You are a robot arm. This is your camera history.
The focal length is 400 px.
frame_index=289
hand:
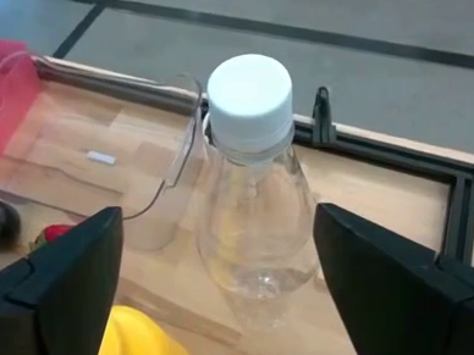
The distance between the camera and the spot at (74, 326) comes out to 71 millimeters.
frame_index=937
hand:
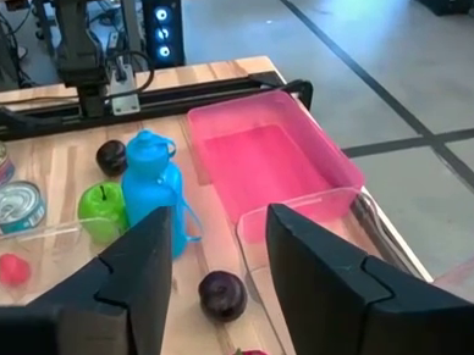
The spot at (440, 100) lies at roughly 2435 millimeters from the camera.
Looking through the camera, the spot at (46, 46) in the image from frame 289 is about 1925 millimeters away.
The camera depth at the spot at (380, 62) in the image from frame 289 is 1679 millimeters.
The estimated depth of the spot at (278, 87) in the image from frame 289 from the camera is 138 millimeters.
